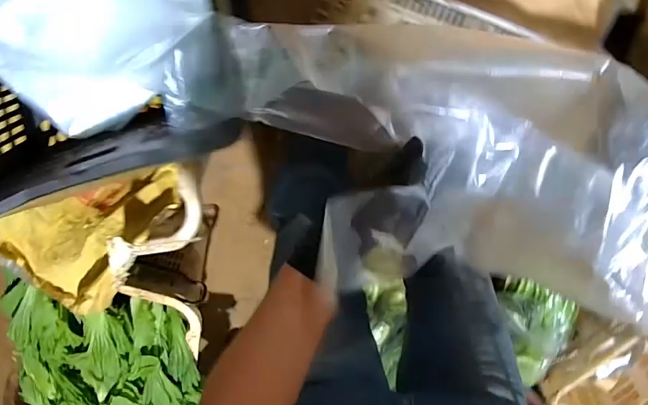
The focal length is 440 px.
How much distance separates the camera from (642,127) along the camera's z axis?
0.840 feet

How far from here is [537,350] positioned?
3.517ft

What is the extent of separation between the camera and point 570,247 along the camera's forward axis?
33.0cm

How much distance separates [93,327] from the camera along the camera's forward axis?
775 mm

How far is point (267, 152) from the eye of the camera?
1.15 metres

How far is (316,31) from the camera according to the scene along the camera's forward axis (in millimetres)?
377

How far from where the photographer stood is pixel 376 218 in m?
0.35

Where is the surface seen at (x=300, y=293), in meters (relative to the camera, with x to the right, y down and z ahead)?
(-0.020, 0.073, 0.354)

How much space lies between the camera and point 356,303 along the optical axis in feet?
2.07

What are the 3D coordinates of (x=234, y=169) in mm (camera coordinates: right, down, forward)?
(-233, -85, 1118)

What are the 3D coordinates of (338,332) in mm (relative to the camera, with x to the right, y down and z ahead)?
(16, 170, 563)

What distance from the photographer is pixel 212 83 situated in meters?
0.37
